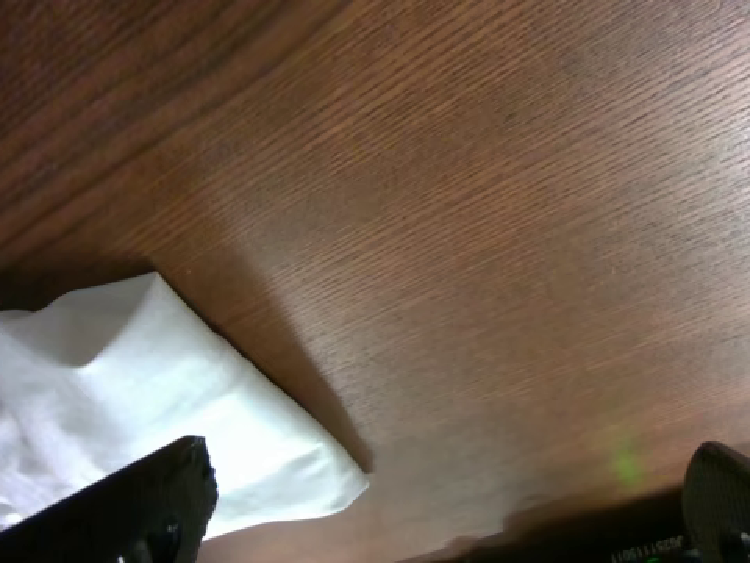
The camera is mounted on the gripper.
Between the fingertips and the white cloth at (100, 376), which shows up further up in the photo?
the white cloth at (100, 376)

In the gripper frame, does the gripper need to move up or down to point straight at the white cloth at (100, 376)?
down

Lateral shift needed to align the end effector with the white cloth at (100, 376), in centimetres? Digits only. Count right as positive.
-15.7

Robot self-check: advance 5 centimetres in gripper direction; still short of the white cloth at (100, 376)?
yes

